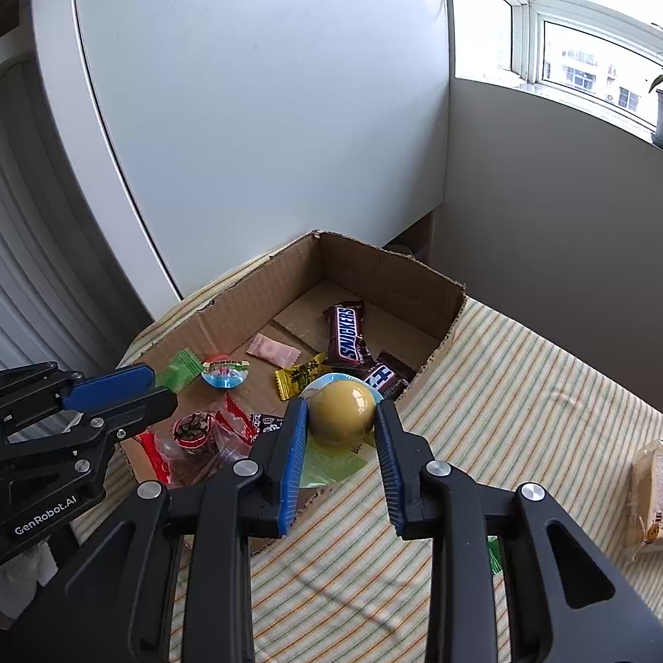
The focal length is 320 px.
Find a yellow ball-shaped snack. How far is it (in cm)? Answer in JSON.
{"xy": [342, 411], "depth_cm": 11.2}
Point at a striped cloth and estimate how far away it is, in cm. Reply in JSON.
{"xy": [512, 409], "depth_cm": 22.7}
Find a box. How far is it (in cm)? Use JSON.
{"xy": [411, 304], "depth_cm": 28.3}
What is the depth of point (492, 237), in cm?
66.1
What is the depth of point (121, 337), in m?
0.41
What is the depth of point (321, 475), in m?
0.12
